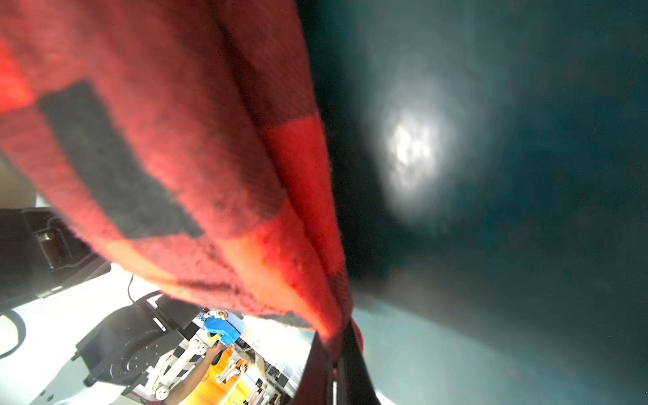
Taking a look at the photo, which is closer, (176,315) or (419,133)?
(419,133)

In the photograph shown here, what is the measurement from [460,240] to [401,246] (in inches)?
0.68

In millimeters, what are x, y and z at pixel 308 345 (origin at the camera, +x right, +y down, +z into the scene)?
(-20, 140, 228)

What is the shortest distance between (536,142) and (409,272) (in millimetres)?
50

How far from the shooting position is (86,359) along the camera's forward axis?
0.893 feet

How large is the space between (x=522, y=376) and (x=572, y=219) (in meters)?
0.063

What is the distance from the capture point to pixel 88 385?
0.876 ft

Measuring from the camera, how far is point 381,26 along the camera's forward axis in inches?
1.58

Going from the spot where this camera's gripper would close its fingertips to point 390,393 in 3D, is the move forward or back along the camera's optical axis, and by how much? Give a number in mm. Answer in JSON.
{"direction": "forward", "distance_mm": 72}

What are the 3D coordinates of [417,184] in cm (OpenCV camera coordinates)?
(2.2, -0.3, 5.5)

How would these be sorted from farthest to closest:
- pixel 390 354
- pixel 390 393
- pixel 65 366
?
pixel 65 366 > pixel 390 393 > pixel 390 354

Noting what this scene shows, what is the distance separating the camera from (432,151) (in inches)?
1.89

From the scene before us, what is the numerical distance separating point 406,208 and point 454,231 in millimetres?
12

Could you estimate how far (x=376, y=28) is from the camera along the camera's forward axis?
0.041 m

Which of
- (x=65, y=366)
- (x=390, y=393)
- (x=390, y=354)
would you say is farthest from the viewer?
(x=65, y=366)

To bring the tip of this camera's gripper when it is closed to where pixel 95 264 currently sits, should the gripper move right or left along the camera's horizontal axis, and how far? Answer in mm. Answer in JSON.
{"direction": "left", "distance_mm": 226}

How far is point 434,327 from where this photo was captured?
8.6 cm

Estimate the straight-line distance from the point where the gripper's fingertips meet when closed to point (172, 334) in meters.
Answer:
0.365

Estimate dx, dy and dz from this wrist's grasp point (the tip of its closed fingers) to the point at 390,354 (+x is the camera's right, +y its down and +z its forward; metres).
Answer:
(0.035, 0.030, 0.030)

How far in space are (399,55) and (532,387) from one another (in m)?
0.103

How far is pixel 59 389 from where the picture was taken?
0.843ft

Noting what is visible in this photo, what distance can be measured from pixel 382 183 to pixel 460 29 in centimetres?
3.3

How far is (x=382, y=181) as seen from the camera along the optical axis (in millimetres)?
60

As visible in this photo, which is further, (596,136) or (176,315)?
(176,315)

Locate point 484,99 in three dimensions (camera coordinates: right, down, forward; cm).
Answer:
(2.6, -1.5, 3.8)

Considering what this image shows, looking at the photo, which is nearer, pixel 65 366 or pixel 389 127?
pixel 389 127

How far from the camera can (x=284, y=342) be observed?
0.986 feet
